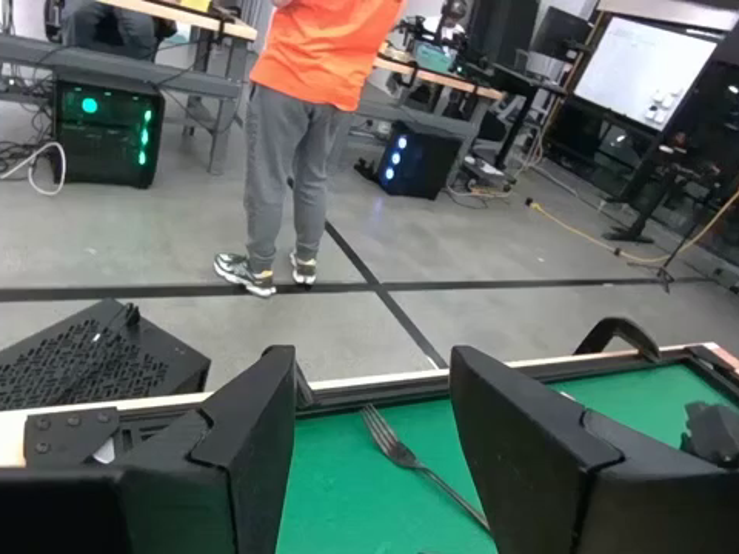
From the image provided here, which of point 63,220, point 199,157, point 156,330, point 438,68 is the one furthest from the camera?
point 438,68

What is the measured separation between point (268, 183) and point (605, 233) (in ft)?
11.613

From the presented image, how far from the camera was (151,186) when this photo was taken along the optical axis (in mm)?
2537

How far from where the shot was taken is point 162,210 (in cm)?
237.3

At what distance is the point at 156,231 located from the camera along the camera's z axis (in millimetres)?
2195

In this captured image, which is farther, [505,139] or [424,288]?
[505,139]

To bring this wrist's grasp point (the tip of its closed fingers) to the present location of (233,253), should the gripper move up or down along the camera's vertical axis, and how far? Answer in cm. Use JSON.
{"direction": "up", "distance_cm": 12.9}

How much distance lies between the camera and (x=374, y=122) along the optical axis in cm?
365.8

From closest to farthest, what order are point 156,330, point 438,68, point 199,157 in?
point 156,330
point 199,157
point 438,68

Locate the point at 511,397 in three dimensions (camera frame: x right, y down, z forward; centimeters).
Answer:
(2.2, 1.9, 8.1)

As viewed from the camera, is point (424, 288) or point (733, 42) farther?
point (733, 42)

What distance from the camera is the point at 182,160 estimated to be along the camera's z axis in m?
2.926

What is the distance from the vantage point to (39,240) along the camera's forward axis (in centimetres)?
186.9

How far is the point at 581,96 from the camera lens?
17.734ft

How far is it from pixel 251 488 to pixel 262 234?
1.862 metres

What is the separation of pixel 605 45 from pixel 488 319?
406.9cm

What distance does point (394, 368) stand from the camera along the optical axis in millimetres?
1932

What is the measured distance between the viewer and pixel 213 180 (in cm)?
281.6

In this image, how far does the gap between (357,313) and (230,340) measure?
2.007ft

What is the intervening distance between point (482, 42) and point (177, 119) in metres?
2.161

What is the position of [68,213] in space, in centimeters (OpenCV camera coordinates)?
(-132.8, -28.2, 208.7)

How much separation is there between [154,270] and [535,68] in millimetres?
3053

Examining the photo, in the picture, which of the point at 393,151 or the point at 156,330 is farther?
the point at 393,151

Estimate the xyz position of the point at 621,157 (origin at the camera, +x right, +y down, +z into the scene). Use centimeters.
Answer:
(255.8, -122.0, 531.6)

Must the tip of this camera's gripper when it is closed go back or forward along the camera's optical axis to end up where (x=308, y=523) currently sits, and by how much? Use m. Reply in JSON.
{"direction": "forward", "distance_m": 0.264}

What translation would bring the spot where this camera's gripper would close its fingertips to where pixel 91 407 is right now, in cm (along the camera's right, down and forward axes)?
(-21.4, 8.0, 25.4)

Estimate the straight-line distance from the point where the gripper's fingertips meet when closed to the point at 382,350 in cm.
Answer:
192.2
